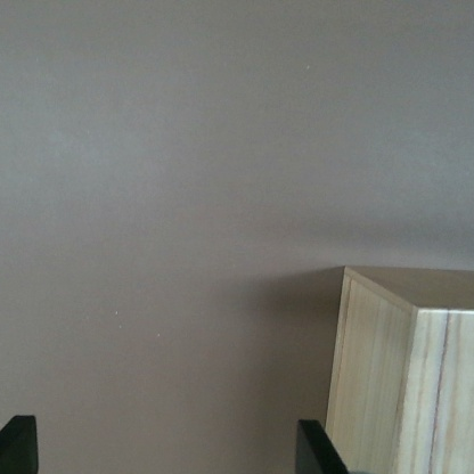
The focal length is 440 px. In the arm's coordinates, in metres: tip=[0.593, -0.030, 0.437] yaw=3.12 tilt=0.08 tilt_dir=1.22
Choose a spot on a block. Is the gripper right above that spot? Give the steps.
Block: at (443, 399)
Going straight down, the gripper lands at: (196, 270)
Gap right in the picture ≈ 0.233 m
Gap up in the picture ≈ -0.093 m
Picture right, in the arm's axes = (cos(yaw), sin(yaw)) = (cos(3.12), sin(3.12)) = (-1.000, 0.022)
Picture up, in the arm's axes = (-sin(yaw), cos(yaw)) = (-0.022, -1.000)
Move = gap right × picture right + gap up × picture up = 0.233 × (-1.000, 0.022) + (-0.093) × (-0.022, -1.000) = (-0.231, 0.098) m
Target = tip + move = (0.593, -0.030) + (-0.231, 0.098) = (0.362, 0.068) m
Distance to move = √((-0.231)² + 0.098²) = 0.251 m
Lined up (within 0.02 m)? 0.251 ≥ 0.02, so no
